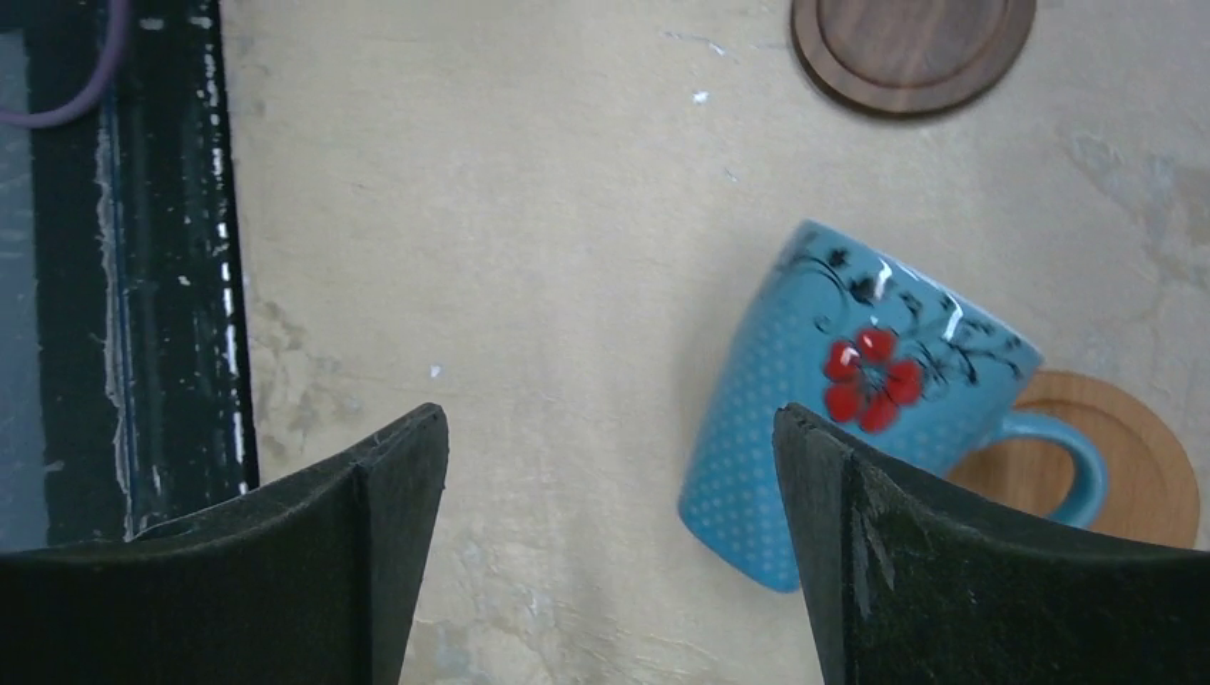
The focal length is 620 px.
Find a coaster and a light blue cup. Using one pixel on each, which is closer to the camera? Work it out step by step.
Coaster: pixel (905, 56), depth ≈ 23.9 cm
Light blue cup: pixel (863, 343), depth ≈ 16.8 cm
Compare the depths: 16.8 < 23.9
Answer: light blue cup
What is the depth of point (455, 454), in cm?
27.3
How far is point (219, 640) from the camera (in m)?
0.06
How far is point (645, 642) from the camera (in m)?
0.25
